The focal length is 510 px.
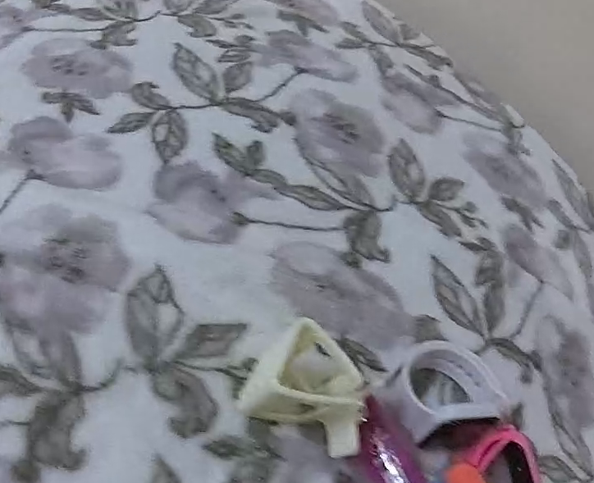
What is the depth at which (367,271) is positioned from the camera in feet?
0.89

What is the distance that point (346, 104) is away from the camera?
343 millimetres

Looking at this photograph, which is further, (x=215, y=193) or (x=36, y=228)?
(x=215, y=193)

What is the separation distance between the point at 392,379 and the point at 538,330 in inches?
4.91

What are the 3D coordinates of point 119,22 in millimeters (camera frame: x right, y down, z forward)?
(-116, -166, 329)

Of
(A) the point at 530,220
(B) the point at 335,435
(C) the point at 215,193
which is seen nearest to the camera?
(B) the point at 335,435

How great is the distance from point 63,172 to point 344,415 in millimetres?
185

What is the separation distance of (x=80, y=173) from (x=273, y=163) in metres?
0.11

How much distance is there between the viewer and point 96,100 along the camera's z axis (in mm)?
280

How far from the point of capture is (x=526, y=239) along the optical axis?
0.34 metres

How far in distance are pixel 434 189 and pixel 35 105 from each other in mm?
251

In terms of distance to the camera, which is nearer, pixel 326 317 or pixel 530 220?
pixel 326 317

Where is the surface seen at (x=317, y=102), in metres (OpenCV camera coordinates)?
(0.017, -0.094, 0.334)

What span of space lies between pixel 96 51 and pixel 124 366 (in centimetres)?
22.0

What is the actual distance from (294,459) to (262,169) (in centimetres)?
15.8

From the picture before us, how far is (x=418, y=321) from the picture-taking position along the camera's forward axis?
262mm

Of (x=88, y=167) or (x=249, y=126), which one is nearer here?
(x=88, y=167)

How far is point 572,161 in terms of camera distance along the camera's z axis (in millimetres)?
432

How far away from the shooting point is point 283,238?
0.868 feet

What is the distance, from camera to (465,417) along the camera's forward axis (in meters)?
0.21

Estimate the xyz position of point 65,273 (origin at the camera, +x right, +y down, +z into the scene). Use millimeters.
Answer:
(-106, 12, 215)

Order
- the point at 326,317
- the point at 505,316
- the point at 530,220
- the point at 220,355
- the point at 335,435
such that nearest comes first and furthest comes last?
the point at 335,435, the point at 220,355, the point at 326,317, the point at 505,316, the point at 530,220

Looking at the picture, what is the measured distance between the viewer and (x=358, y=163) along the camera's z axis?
0.31m
